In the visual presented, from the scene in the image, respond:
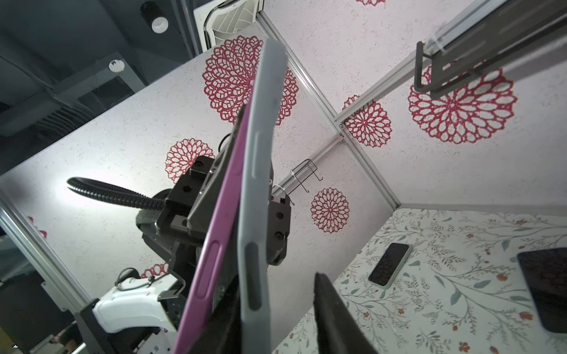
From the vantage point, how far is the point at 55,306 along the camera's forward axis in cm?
66.4

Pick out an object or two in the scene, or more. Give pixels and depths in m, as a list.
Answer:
- grey phone case (257, 183): 0.076 m
- purple phone (220, 214): 0.071 m

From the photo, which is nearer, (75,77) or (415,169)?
(415,169)

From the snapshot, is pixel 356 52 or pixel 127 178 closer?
pixel 356 52

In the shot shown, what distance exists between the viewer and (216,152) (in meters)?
0.743

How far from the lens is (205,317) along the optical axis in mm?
64

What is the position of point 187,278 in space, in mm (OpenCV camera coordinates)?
(-107, 112, 222)

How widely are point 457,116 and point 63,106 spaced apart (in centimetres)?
324.1

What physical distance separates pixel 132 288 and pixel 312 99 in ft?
2.634

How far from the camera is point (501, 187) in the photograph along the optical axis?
0.503 metres

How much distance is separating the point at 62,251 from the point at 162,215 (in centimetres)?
77.0

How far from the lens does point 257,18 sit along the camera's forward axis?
83.6 centimetres

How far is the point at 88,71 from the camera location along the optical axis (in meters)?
2.059

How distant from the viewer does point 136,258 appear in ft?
2.129

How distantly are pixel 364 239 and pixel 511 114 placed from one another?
57.7 centimetres

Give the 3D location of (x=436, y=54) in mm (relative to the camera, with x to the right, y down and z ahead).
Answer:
(329, -235, 421)

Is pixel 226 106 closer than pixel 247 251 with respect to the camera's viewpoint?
No

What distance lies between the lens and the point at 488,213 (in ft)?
1.683
